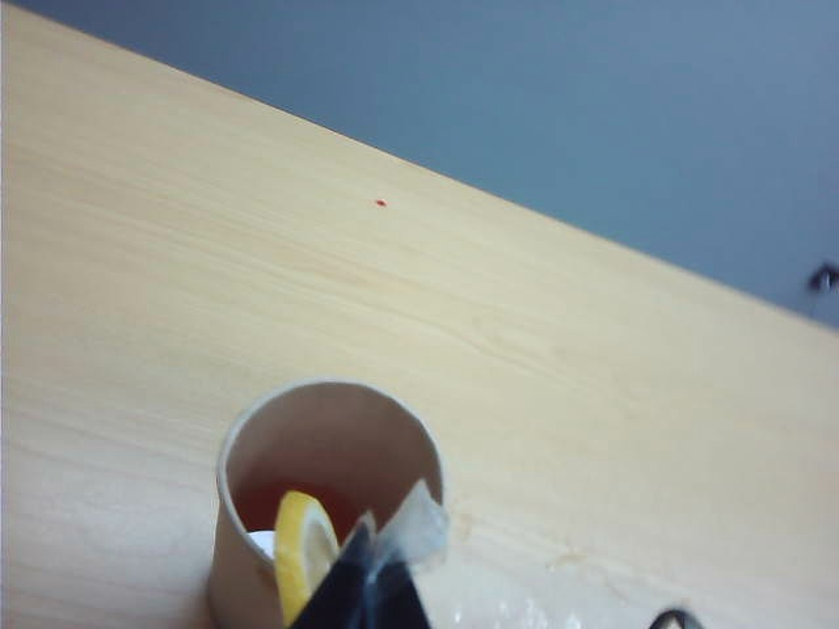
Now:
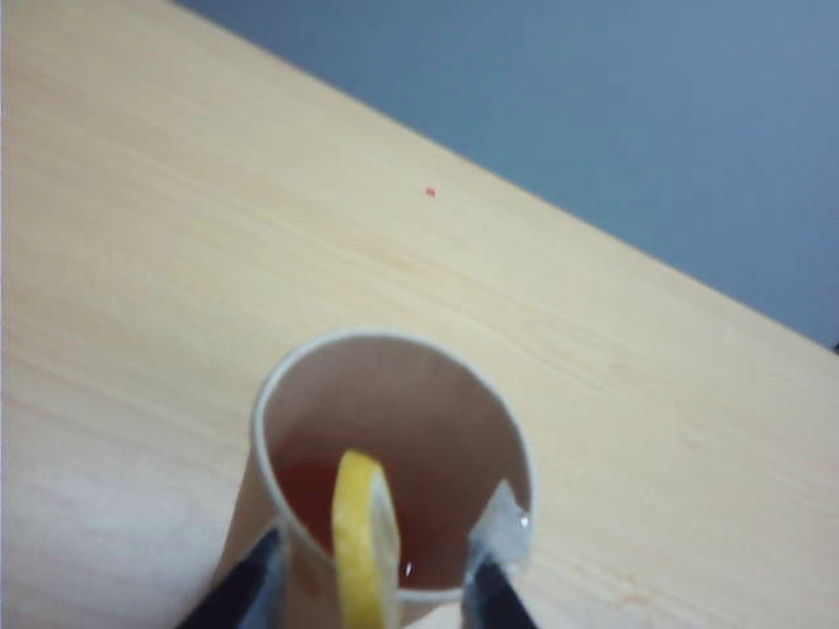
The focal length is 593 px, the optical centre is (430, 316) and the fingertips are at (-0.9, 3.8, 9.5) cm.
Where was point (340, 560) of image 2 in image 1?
[280, 578]
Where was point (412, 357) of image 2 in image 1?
[348, 396]
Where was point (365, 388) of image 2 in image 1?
[313, 422]
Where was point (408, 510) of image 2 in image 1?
[357, 508]
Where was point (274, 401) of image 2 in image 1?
[235, 452]
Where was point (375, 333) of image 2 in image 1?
[315, 381]
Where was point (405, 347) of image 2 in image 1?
[342, 389]
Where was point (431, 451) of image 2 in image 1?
[372, 462]
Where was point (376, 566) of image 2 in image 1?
[309, 577]
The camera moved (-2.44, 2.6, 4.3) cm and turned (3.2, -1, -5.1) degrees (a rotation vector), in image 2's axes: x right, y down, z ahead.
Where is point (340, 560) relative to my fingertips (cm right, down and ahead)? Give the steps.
Same point in image 1: (280, 578)
Lens distortion: small
Corrected for the turn = (280, 578) rotated by (-3.2, 1, 5.1) degrees = (263, 603)
Disparity in x = 263 − 340 = -77 px
Pixels from centre = 263 − 430 = -167 px
Depth = (focal length × move right − pixels from centre × move ahead) / disparity = (593 × (-2.44) − (-167) × 4.3) / (-77) = (-1446.92 − (-718.1)) / (-77) = -728.82 / (-77) = 9.5 cm
Right of the camera = (x − centre x) × depth / focal length = (340 − 430) × 9.5 / 593 = -1.4 cm
Down from the camera = (y − centre y) × depth / focal length = (560 − 316) × 9.5 / 593 = 3.9 cm
Offset = (right, down, depth) − fingertips = (-1.4, 3.9, 9.5) − (-0.9, 3.8, 9.5) = (-0.5, 0.1, 0.0) cm
Between the fingers? yes
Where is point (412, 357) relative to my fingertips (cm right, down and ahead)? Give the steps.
Same point in image 1: (348, 396)
Lens distortion: small
Corrected for the turn = (348, 396) rotated by (-3.2, 1, 5.1) degrees = (350, 423)
Disparity in y = 423 − 357 = 66 px
Pixels from centre = 423 − 316 = 107 px
Depth = (focal length × move down − pixels from centre × move ahead) / disparity = (593 × 2.6 − 107 × 4.3) / 66 = (1541.8 − 460.1) / 66 = 1081.7 / 66 = 16.4 cm
Right of the camera = (x − centre x) × depth / focal length = (412 − 430) × 16.4 / 593 = -0.5 cm
Down from the camera = (y − centre y) × depth / focal length = (357 − 316) × 16.4 / 593 = 1.1 cm
Offset = (right, down, depth) − fingertips = (-0.5, 1.1, 16.4) − (-0.9, 3.8, 9.5) = (0.4, -2.7, 6.9) cm
Between the fingers? no
